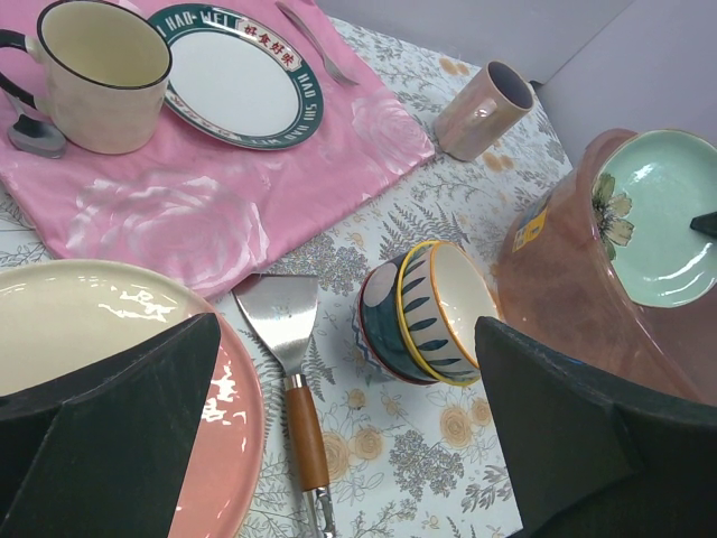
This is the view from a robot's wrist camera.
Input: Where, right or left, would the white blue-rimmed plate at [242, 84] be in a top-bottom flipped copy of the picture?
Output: Left
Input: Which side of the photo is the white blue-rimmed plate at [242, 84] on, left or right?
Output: Left
